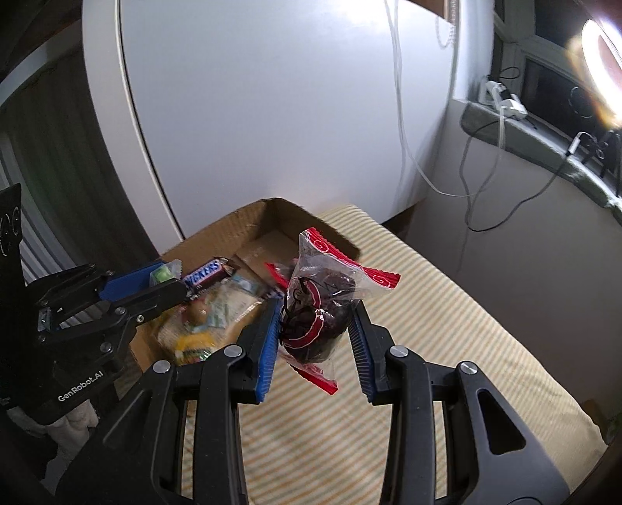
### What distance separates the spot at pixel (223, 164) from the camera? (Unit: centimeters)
26.7

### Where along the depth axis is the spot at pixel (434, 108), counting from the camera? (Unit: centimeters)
42.7

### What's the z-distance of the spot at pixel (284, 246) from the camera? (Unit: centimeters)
34.4

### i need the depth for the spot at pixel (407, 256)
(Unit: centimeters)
32.9

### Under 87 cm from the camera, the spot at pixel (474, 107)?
yes

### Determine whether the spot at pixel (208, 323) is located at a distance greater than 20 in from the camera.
no

